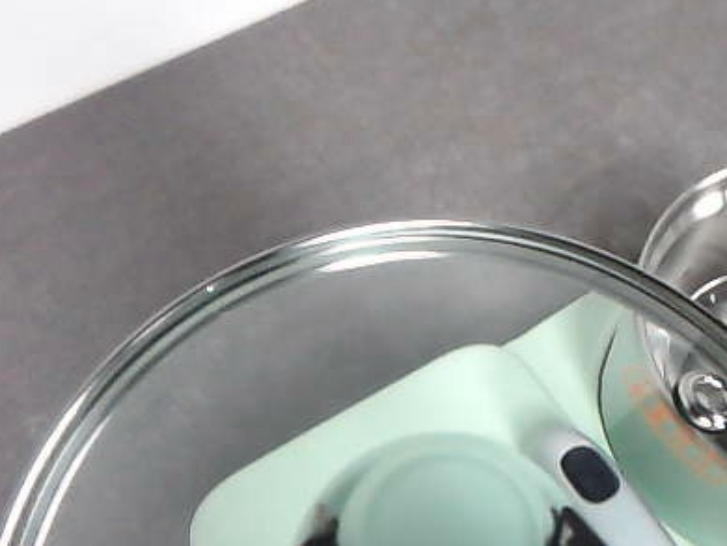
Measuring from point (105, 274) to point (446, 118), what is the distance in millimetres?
232

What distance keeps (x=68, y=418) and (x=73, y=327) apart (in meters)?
0.355

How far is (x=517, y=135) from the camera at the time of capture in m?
0.547

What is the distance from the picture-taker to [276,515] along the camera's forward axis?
342mm

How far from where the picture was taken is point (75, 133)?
22.60 inches

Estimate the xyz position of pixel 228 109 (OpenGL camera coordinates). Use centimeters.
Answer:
(-8.7, 10.6, -57.6)

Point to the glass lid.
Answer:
[396,505]

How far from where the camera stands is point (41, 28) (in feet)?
1.765

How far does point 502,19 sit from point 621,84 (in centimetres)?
9.7

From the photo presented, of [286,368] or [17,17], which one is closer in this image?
[286,368]

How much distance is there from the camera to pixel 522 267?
7.37 inches

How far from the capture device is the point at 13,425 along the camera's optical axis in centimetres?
47.0

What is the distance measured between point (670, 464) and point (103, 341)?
1.048ft

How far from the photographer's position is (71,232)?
1.753 feet

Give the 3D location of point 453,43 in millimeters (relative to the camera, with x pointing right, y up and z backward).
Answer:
(62, 156, -590)

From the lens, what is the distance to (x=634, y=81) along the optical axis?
563 millimetres

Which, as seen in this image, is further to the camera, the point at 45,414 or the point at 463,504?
the point at 45,414

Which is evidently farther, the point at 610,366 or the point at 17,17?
the point at 17,17
